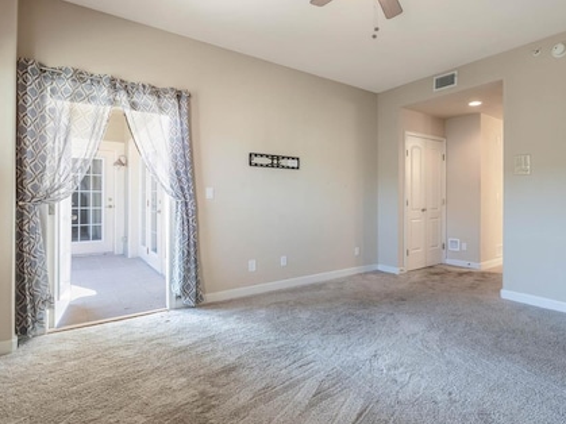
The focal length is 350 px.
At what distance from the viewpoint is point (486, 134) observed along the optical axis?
538 centimetres

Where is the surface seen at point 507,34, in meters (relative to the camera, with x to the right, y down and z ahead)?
(2.30, -1.82, 3.23)

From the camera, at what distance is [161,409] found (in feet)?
7.00

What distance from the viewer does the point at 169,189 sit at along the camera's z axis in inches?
150

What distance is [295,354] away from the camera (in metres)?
2.69

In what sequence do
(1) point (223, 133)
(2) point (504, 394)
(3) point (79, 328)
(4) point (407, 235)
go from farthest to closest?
(4) point (407, 235) > (1) point (223, 133) > (3) point (79, 328) > (2) point (504, 394)

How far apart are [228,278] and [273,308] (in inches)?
27.9

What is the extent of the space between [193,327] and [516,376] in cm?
260

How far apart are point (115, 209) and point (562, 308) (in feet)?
24.7

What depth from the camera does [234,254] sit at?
13.9 feet

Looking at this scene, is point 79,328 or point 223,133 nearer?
point 79,328

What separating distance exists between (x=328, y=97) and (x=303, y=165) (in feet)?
3.58

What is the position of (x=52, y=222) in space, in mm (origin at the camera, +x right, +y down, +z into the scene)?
(-1934, 77, 3421)

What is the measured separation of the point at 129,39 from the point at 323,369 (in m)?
3.43

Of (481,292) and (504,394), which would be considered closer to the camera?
(504,394)

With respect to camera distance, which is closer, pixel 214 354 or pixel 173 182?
pixel 214 354

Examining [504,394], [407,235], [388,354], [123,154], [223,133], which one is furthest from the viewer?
[123,154]

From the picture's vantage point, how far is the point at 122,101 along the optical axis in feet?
11.6

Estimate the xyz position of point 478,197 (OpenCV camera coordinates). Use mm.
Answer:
(3227, -231, 5344)

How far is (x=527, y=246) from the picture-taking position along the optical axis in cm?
353

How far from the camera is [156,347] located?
298 centimetres

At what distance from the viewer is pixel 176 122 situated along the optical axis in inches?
149

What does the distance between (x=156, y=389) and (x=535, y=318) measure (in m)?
3.27
